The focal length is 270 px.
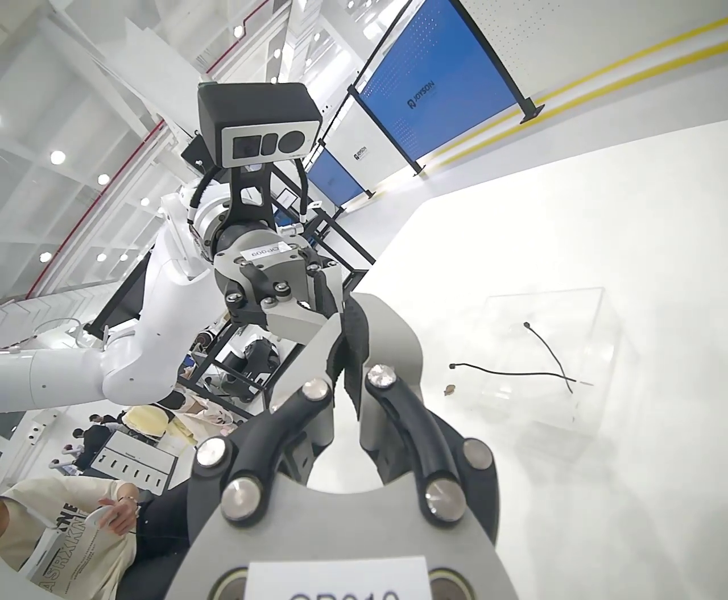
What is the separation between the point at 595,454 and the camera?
0.17 meters

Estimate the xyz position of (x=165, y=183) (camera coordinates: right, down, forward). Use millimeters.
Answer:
(-2893, -1682, 4138)

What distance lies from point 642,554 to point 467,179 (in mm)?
2049

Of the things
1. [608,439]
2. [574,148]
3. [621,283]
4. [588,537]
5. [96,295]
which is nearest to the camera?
[588,537]

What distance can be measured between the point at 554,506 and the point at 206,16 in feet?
17.66

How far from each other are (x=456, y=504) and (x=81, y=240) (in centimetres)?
512.6

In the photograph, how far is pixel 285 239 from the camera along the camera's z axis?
219 mm

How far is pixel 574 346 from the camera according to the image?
216mm

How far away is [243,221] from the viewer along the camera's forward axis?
233 millimetres

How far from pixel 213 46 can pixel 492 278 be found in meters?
5.45

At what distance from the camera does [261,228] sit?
0.23 meters

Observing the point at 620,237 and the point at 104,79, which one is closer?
the point at 620,237

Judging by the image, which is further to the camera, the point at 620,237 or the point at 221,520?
the point at 620,237

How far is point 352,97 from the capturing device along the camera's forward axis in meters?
1.98

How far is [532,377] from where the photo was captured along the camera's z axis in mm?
228

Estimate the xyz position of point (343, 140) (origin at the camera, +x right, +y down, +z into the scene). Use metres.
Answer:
(-0.123, -1.334, 2.399)

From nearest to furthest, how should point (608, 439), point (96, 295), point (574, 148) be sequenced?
point (608, 439), point (574, 148), point (96, 295)

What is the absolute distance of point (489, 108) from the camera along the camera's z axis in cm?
173.0

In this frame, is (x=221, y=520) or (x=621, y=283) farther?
(x=621, y=283)

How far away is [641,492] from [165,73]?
362.5 centimetres

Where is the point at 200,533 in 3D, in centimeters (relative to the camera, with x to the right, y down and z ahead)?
(-3.1, 4.7, 5.4)

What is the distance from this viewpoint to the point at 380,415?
7.9 centimetres

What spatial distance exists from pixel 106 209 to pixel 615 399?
5.02 meters
